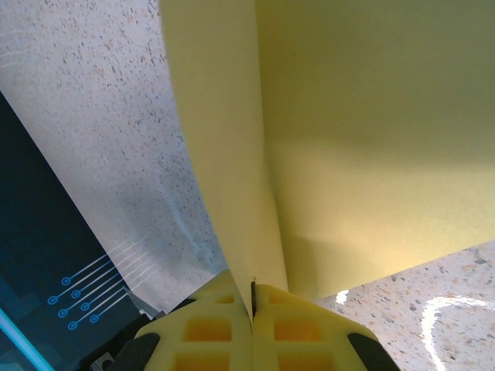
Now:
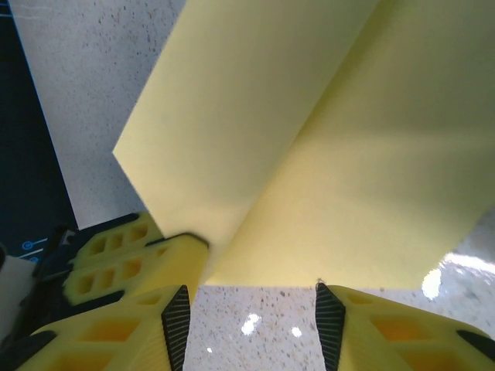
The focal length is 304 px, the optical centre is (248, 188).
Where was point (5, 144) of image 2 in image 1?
[18, 194]
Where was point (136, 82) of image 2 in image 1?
[115, 113]
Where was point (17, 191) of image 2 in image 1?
[41, 234]
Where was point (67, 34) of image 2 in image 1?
[40, 78]
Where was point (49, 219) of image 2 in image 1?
[78, 253]
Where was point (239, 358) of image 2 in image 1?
hidden
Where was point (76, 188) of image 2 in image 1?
[93, 218]
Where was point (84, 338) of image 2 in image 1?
on the gripper
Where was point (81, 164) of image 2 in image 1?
[91, 196]
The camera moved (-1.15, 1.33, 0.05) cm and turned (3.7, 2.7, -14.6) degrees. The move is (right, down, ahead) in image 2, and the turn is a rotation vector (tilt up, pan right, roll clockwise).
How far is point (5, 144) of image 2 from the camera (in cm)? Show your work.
In image 1: (18, 194)
Lens distortion: small
Without the rotation = (18, 194) rotated by (-3.7, -2.7, 14.6) degrees = (-1, 152)
Parallax in y = 152 - 144 = 8 px, too small to triangulate
Estimated depth: about 54.9 cm
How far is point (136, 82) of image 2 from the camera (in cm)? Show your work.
In image 1: (115, 113)
Lens distortion: small
Without the rotation = (115, 113) rotated by (-3.7, -2.7, 14.6) degrees = (121, 99)
Parallax in y = 99 - 82 = 17 px
Pixels from centre = 99 - 188 = -89 px
Depth = (focal length * move down - pixels from centre * move ahead) / parallax = (304 * 1.33 - (-89) * 0.05) / 17 = (404.32 - (-4.45)) / 17 = 408.77 / 17 = 24.0 cm
